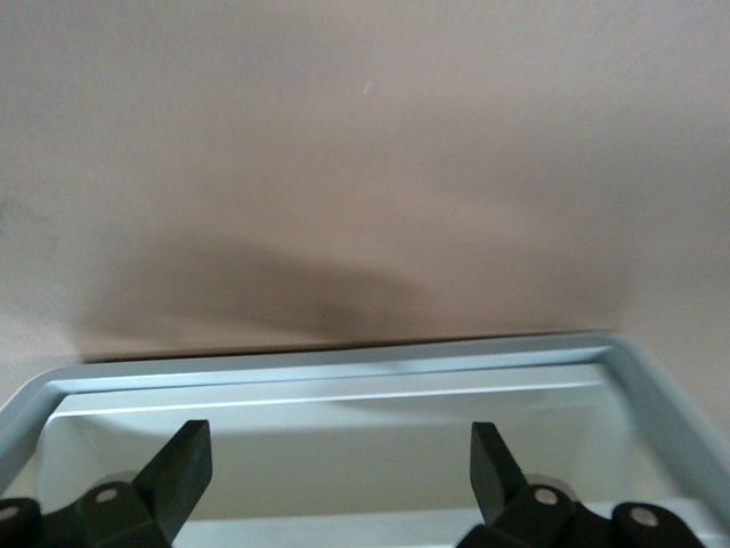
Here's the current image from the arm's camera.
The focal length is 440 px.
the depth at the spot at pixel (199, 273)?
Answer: 189 mm
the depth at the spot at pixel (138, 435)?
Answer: 204 mm
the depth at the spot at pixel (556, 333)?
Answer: 205 mm
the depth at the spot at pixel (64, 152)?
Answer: 162 mm
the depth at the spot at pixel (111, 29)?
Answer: 140 mm
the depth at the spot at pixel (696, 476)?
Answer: 152 mm
